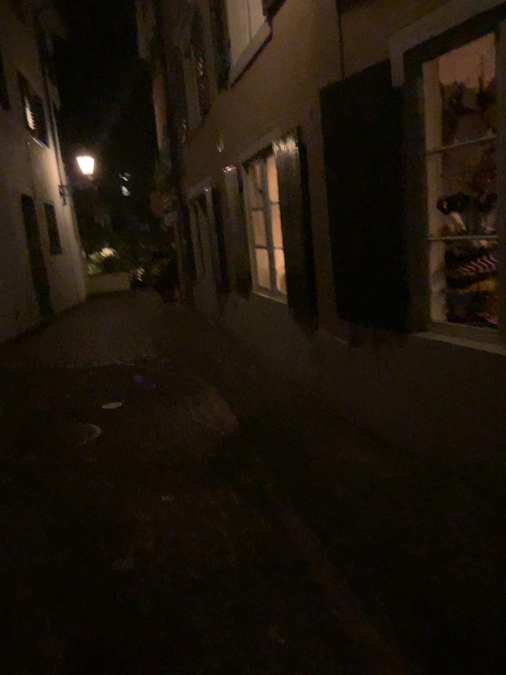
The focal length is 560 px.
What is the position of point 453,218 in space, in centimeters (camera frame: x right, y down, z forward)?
(113, -62, 315)

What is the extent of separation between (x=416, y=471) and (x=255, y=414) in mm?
1750

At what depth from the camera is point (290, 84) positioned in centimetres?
441

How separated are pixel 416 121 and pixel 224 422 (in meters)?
2.69

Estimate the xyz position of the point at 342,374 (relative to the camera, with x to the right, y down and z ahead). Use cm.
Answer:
(68, 33, 422)

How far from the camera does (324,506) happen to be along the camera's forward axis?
3.04 m

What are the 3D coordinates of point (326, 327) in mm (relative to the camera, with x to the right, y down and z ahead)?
(573, -24, 4301)

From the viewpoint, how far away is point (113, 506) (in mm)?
3354

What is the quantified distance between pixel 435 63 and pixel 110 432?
358 centimetres

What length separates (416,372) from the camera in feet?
10.9

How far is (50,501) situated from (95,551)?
794 mm

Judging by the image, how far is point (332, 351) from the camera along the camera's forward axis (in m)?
4.35

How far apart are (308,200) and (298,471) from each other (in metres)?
2.07

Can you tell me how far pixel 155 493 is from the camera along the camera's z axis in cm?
346

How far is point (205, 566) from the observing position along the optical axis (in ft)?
8.65

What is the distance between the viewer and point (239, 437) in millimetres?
4230

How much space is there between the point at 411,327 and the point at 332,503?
1122mm

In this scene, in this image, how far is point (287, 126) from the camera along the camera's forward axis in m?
4.53
